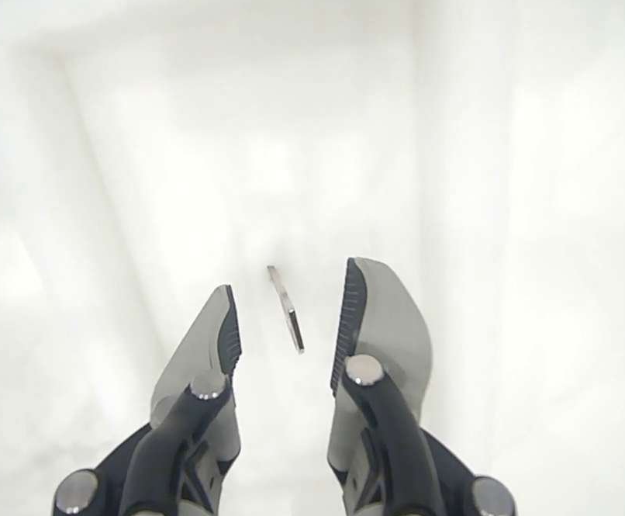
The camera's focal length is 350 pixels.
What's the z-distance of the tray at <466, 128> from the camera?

Looks like 164 millimeters.

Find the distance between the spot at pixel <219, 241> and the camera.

Somewhere near 179 millimeters.

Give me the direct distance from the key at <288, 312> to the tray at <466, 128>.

Roughly 122 millimeters in a straight line.

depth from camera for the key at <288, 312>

About 185 millimeters.

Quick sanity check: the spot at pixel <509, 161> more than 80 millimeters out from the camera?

Yes

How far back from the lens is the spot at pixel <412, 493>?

Somewhere near 59 millimeters.

